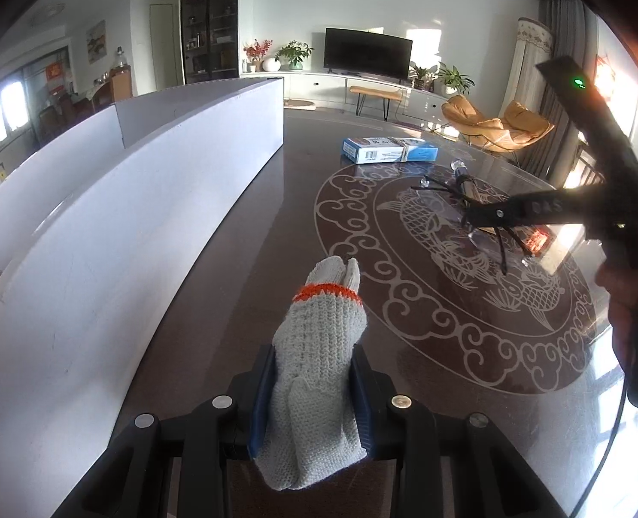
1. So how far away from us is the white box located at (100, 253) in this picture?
8.7 centimetres
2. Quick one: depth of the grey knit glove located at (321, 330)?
10.6 centimetres
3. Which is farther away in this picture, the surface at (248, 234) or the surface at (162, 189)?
the surface at (248, 234)
